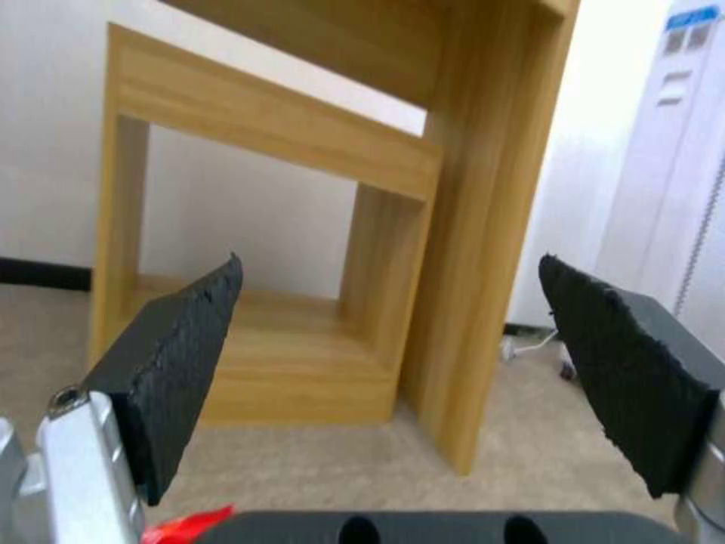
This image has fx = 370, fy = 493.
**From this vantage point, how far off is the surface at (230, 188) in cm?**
Approximately 106 cm

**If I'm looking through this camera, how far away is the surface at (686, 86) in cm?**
Approximately 101 cm

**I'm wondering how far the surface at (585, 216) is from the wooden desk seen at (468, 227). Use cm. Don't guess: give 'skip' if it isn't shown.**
Approximately 115 cm

